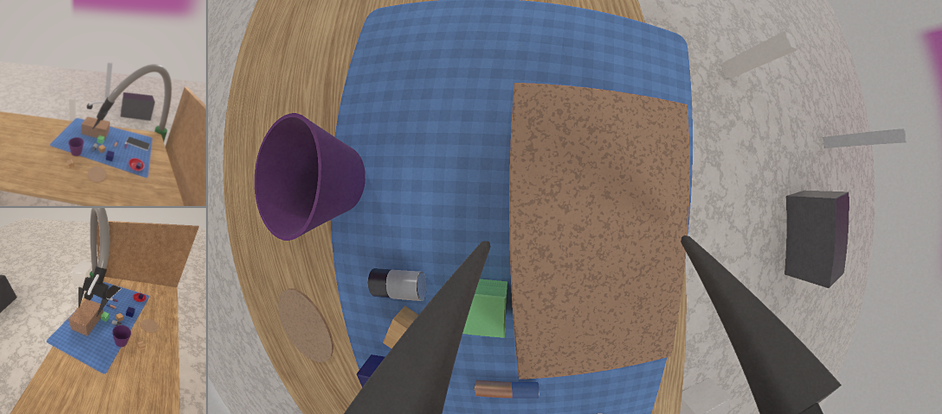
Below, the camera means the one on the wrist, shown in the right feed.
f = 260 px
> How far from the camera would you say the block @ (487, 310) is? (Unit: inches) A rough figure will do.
7 inches
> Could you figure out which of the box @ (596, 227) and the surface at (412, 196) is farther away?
the surface at (412, 196)
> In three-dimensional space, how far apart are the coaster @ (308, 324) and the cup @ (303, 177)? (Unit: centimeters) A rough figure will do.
18 centimeters
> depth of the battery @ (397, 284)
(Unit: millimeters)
177 millimeters
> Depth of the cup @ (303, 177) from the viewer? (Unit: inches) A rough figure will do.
6 inches
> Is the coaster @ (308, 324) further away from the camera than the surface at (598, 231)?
yes
